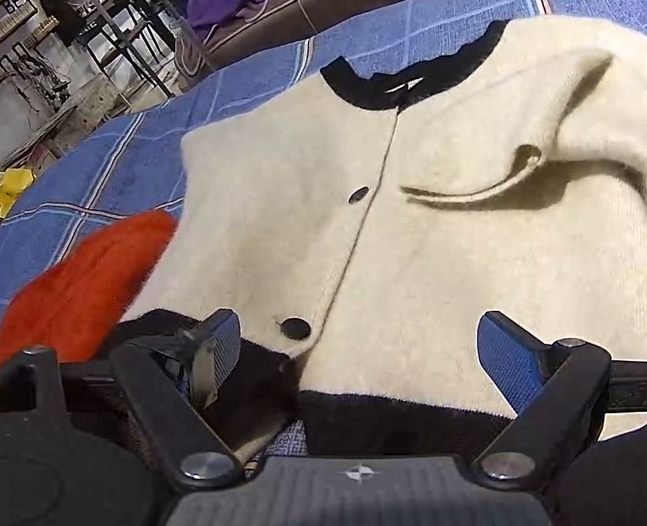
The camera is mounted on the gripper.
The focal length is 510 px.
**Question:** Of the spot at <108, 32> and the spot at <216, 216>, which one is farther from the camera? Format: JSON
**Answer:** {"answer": "spot at <108, 32>"}

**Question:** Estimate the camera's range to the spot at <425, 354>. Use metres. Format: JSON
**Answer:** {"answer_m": 0.287}

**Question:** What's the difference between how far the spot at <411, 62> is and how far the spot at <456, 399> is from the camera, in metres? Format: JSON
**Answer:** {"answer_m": 0.248}

